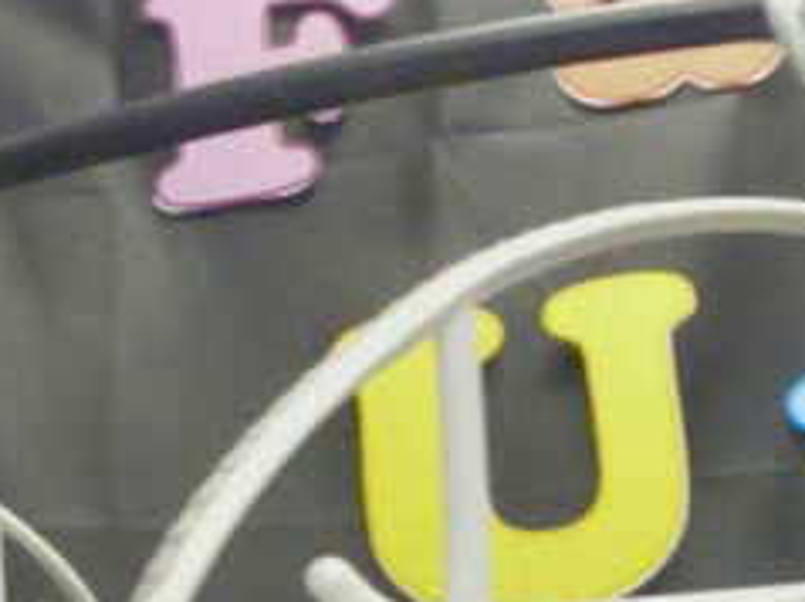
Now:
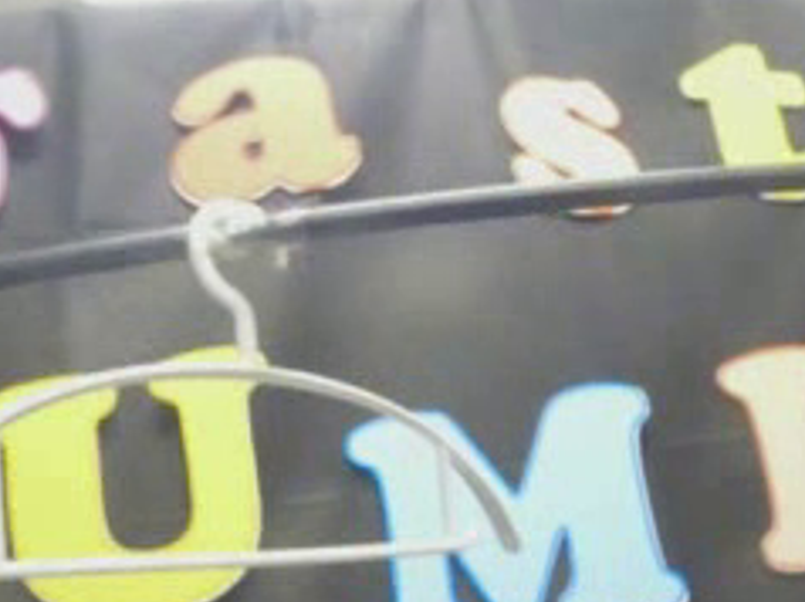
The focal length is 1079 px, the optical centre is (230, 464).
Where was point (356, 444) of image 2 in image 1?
[801, 402]
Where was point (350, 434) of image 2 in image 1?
[793, 388]
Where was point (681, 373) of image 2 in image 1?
out of view
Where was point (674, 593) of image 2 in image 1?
out of view
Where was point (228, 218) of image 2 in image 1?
out of view
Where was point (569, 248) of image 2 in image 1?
out of view
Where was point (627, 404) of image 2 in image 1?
out of view
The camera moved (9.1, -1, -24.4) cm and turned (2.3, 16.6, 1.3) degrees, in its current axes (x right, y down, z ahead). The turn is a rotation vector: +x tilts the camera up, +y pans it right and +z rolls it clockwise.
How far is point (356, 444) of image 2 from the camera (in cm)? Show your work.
Same point in image 1: (801, 402)
Lens distortion: too large to triangulate
Estimated depth ≈ 115.6 cm
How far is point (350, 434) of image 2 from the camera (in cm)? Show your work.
Same point in image 1: (793, 388)
Lens distortion: too large to triangulate
Estimated depth ≈ 116.3 cm
